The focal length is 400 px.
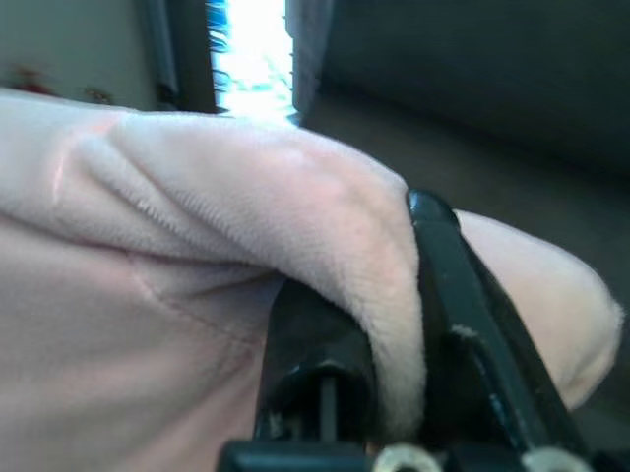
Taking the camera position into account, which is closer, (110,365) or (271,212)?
(271,212)

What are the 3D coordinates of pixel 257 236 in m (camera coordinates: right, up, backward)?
(-0.009, -0.001, -0.062)

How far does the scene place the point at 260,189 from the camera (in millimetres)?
62

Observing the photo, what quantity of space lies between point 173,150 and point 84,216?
0.89 inches

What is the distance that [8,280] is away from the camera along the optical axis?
83 mm

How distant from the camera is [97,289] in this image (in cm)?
8.2

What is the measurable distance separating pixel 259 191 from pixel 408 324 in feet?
0.098

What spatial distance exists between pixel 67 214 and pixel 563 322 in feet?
0.334

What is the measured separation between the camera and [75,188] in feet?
0.252

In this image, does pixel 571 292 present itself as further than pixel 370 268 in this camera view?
Yes

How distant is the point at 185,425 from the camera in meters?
0.094

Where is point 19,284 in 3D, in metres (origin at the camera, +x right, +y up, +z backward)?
(-0.063, -0.012, -0.083)

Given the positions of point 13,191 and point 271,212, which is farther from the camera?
point 13,191

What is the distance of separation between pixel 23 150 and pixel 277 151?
61 mm

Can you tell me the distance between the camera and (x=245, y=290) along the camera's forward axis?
80mm

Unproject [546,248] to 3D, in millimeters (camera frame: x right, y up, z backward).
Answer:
(53, -4, -91)

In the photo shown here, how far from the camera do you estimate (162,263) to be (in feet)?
0.258

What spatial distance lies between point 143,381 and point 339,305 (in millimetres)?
56

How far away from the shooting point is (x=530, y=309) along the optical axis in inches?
3.17

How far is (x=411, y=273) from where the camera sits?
6.0 centimetres
